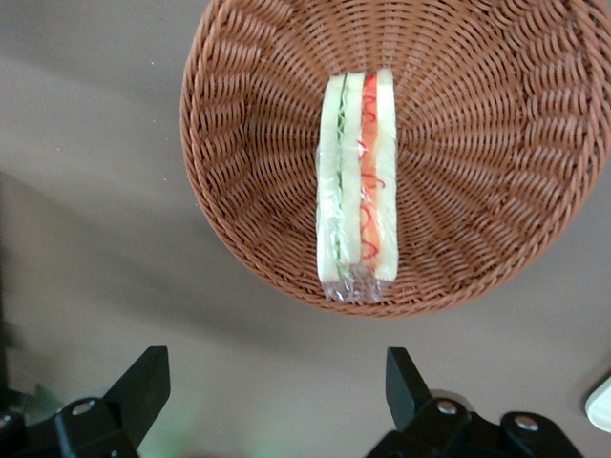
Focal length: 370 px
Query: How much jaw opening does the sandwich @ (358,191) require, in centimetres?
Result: 5
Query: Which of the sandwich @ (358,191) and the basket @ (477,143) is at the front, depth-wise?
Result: sandwich
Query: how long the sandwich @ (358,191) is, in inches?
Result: 6
